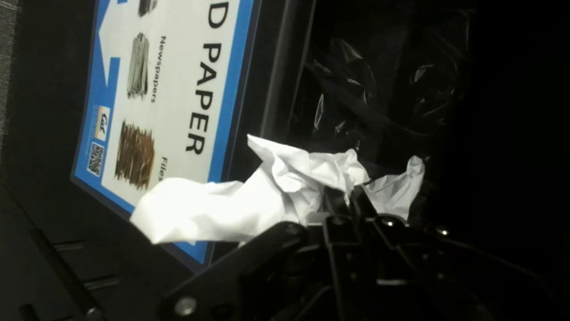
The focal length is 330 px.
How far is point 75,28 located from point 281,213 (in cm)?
34.4

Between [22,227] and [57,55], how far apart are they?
0.24m

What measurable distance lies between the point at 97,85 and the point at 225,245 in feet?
0.72

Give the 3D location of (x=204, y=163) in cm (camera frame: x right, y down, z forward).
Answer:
(-4.9, 0.1, 19.5)

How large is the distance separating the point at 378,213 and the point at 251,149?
0.238 ft

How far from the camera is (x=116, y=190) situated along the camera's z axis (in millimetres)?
266

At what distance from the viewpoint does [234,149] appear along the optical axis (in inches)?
7.07

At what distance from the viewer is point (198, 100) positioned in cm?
20.2

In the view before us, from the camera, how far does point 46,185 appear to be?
15.28 inches

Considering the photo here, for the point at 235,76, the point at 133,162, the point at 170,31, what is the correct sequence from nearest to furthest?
the point at 235,76 < the point at 170,31 < the point at 133,162

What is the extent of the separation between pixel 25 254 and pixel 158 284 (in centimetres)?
34.2

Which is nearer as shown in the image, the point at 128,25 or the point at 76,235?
the point at 128,25

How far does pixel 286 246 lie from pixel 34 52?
0.52 metres

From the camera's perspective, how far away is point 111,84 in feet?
0.93

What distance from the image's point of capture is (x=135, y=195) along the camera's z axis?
0.24m

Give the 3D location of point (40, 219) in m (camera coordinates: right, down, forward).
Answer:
(-0.300, 0.070, 0.398)

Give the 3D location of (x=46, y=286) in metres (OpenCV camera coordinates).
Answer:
(-0.271, 0.139, 0.369)

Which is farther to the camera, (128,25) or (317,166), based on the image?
(128,25)

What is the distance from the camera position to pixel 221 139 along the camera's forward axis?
0.612 ft

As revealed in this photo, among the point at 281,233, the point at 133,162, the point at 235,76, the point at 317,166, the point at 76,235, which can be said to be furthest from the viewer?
the point at 76,235

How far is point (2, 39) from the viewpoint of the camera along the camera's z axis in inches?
22.40

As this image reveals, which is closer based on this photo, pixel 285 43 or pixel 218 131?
pixel 285 43

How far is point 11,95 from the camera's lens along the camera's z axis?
533 mm
